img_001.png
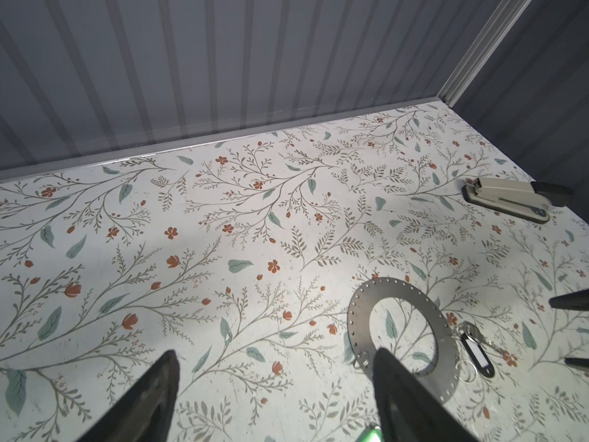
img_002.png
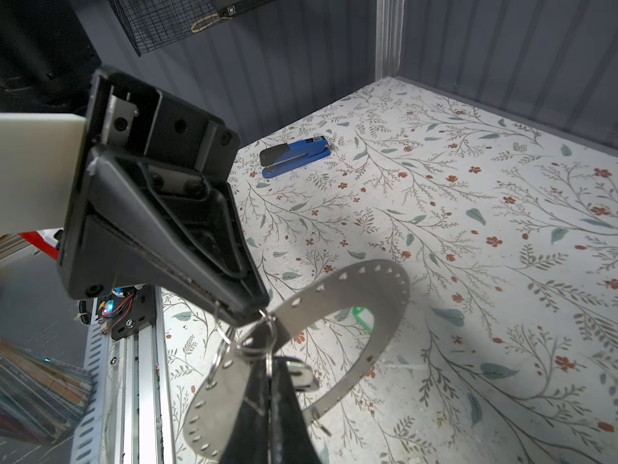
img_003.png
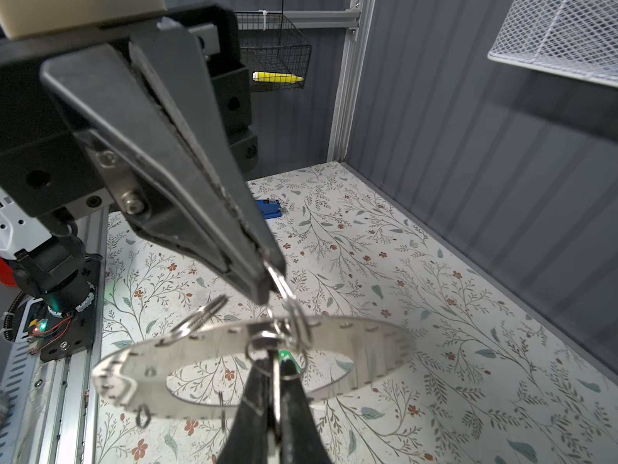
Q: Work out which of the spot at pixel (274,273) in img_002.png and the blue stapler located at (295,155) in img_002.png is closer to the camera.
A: the spot at pixel (274,273) in img_002.png
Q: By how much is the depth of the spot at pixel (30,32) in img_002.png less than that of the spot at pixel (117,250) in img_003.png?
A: 41.8 centimeters
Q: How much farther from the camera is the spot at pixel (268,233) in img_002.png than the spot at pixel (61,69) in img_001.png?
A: 17.6 centimeters
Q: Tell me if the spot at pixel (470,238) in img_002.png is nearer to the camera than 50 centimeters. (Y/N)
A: Y
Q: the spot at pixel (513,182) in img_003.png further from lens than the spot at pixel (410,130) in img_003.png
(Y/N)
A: N
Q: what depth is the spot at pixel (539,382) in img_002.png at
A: around 28.9 centimeters
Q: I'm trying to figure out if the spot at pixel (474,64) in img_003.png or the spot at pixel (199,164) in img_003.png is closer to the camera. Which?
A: the spot at pixel (199,164) in img_003.png
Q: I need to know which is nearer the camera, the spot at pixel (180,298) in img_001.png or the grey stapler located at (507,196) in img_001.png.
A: the spot at pixel (180,298) in img_001.png
